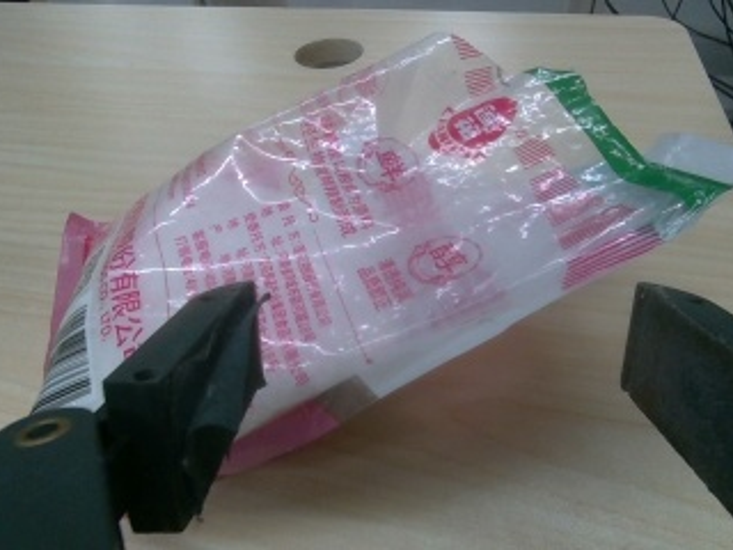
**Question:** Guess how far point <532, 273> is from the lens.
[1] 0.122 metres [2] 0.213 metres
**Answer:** 1

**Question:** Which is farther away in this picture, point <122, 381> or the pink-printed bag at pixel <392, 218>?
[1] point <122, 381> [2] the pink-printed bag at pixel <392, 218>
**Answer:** 2

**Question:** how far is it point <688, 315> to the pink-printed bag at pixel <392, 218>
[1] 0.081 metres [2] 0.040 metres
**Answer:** 1

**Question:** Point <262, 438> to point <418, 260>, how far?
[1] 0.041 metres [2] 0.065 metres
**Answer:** 2

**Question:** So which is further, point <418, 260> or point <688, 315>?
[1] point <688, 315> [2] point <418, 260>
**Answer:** 2

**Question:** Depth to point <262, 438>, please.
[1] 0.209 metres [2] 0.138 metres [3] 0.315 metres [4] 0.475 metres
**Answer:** 2

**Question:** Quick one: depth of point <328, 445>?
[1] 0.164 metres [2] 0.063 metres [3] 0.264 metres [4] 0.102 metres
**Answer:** 1

